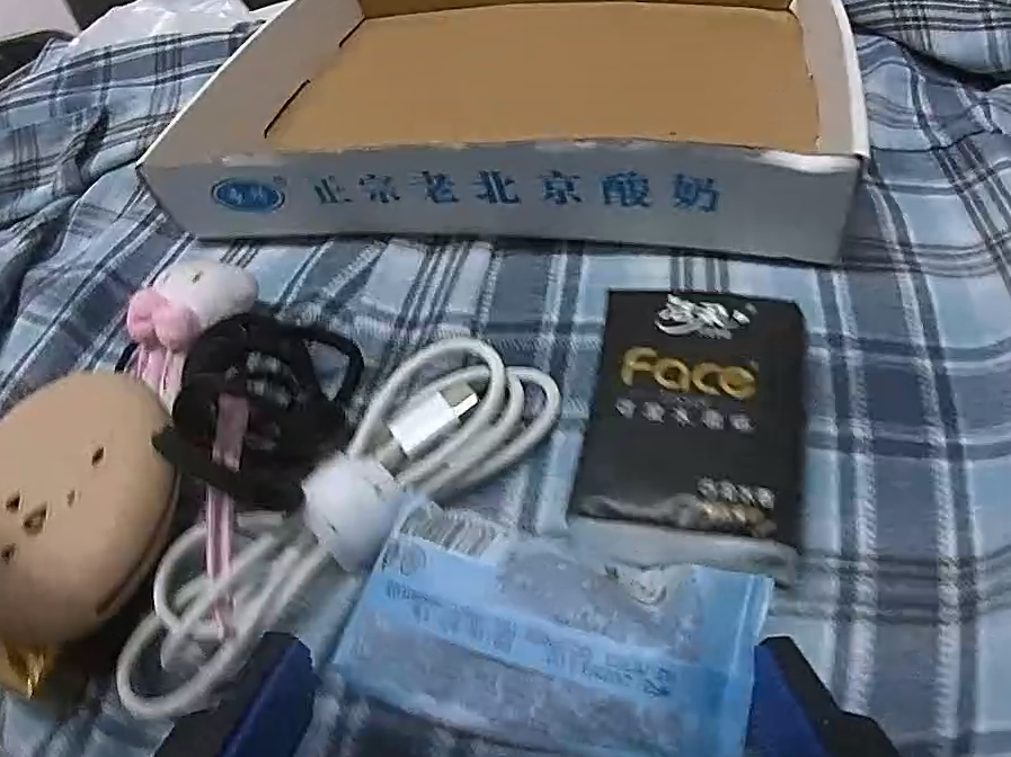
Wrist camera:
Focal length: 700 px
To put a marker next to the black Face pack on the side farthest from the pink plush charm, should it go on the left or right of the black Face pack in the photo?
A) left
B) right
B
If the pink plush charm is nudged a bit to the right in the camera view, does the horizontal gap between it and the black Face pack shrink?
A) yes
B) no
A
